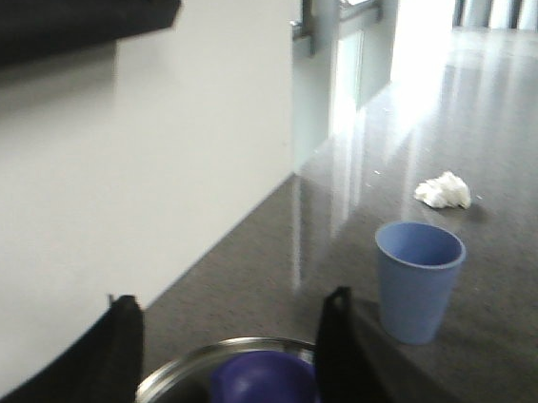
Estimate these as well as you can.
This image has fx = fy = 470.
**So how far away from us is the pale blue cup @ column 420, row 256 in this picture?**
The camera is separated from the pale blue cup @ column 420, row 256 by 476 millimeters.

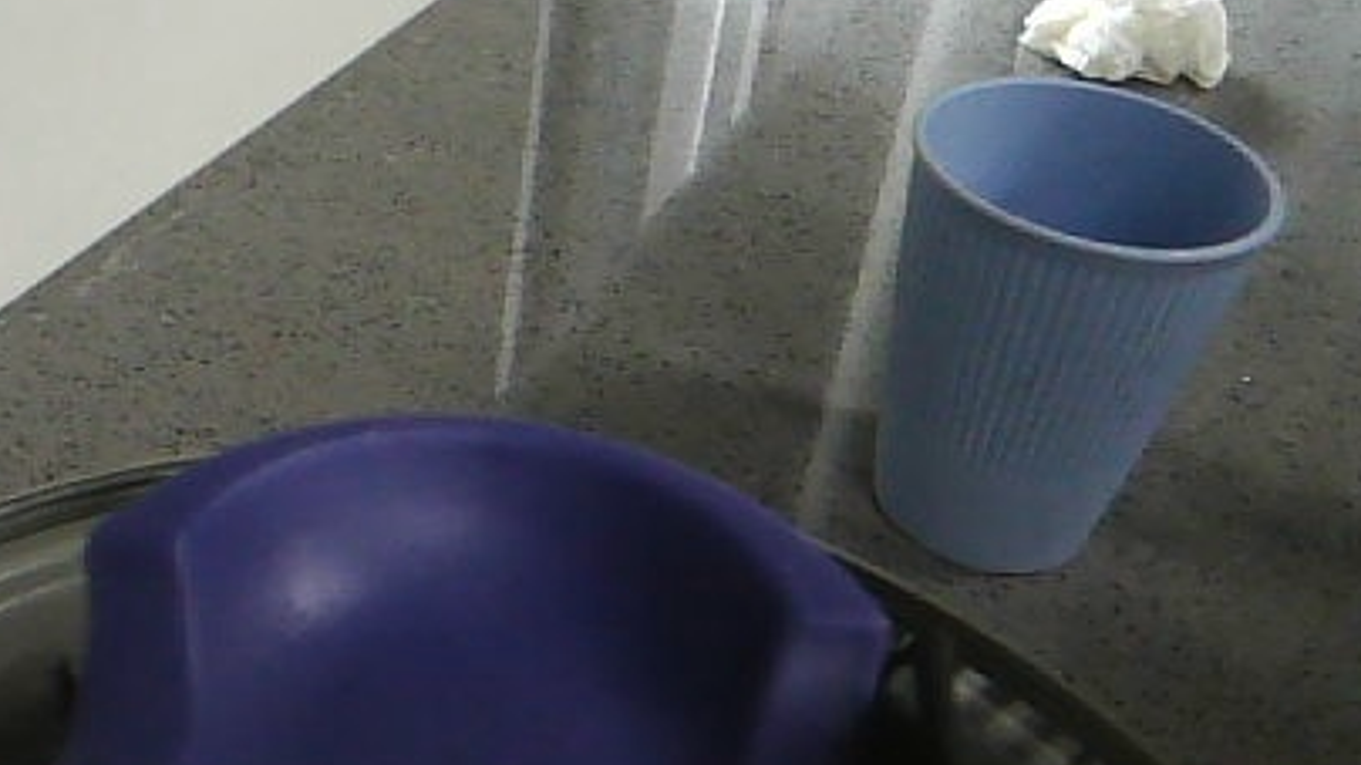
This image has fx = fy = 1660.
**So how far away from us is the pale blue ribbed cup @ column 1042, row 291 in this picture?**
The camera is separated from the pale blue ribbed cup @ column 1042, row 291 by 357 millimeters.

